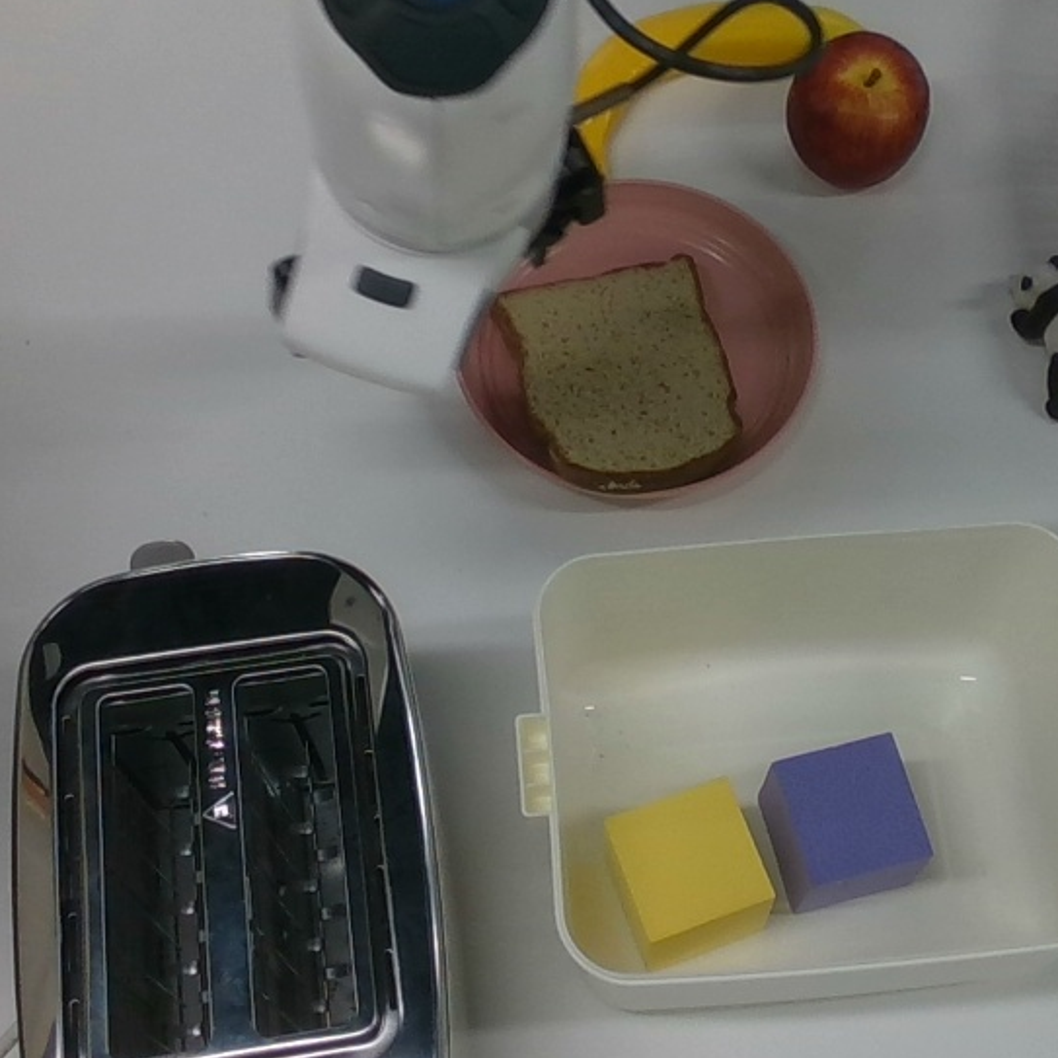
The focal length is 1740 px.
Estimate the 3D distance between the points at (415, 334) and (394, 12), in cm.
15.6
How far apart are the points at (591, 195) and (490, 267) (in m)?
0.146
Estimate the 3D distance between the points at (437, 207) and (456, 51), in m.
0.092
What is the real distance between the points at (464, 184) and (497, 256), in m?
0.075
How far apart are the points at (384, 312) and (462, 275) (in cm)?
3.0
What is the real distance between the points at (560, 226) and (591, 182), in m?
0.055
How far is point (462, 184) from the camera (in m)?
0.534
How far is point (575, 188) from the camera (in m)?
0.725
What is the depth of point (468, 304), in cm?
61.0
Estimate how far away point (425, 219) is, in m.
0.578
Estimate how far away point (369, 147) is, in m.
0.513
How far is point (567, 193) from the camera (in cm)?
73.7
